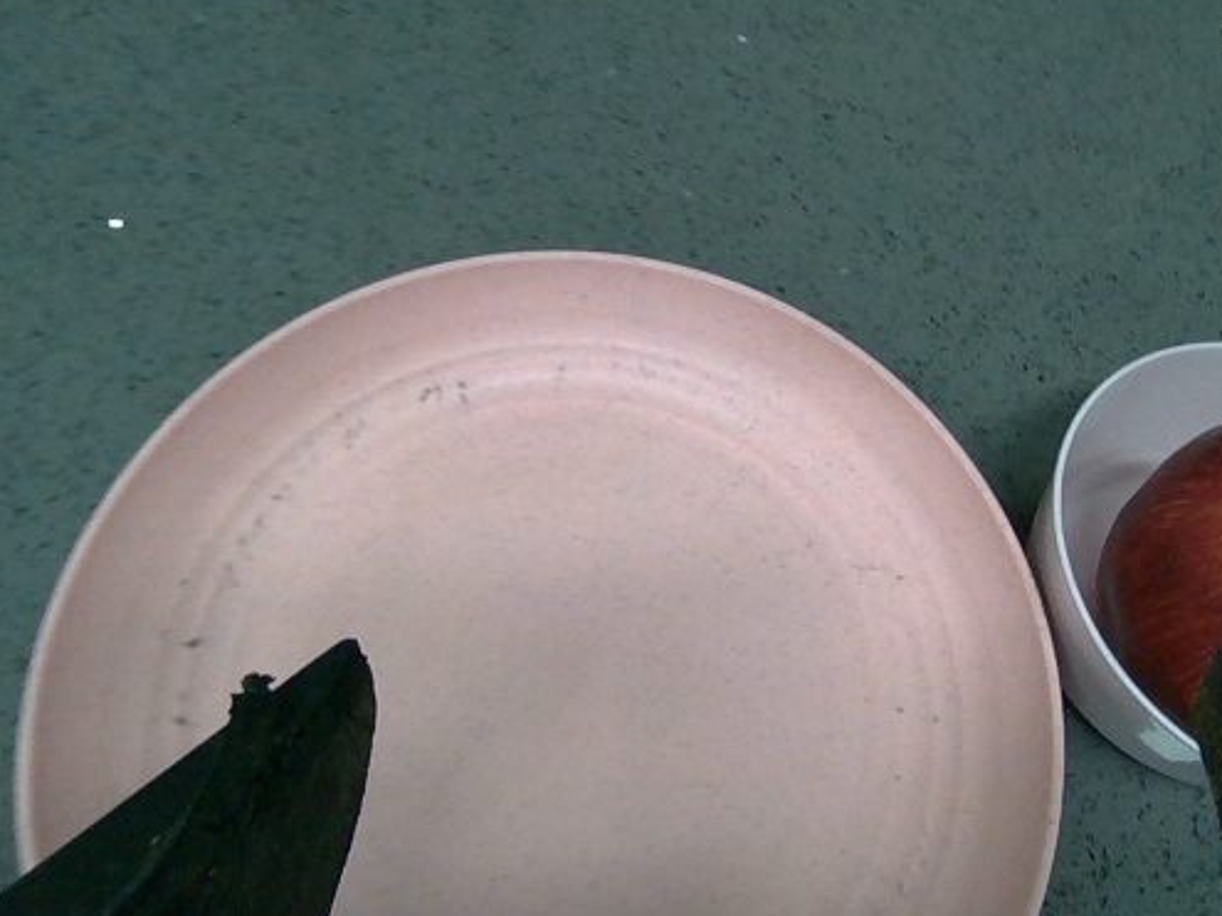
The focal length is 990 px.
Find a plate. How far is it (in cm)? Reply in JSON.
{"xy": [682, 593], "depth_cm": 25.1}
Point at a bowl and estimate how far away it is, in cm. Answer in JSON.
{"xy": [1156, 403], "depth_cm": 26.3}
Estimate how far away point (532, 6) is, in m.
0.351
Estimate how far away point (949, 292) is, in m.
0.315
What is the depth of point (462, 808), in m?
0.221
